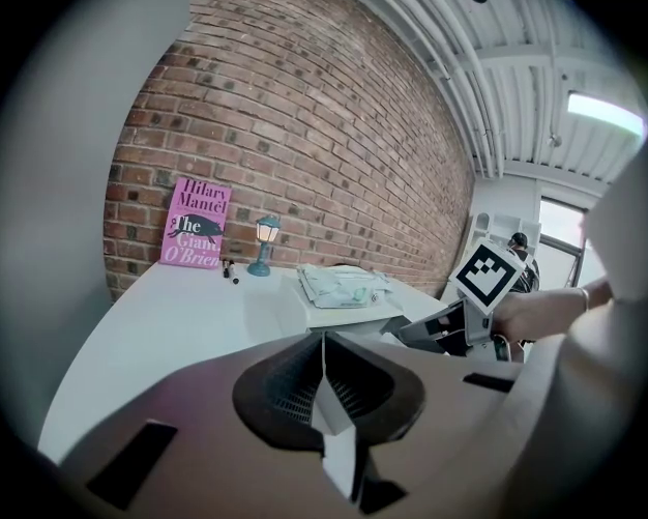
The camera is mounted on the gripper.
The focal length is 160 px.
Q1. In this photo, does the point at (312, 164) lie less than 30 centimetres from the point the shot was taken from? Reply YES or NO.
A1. NO

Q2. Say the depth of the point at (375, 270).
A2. 94.3 centimetres

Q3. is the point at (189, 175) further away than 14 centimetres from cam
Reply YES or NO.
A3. YES

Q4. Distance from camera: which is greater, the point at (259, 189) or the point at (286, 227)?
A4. the point at (286, 227)

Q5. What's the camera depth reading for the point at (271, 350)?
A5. 7.8 centimetres

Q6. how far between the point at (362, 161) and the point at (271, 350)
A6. 78.6 centimetres

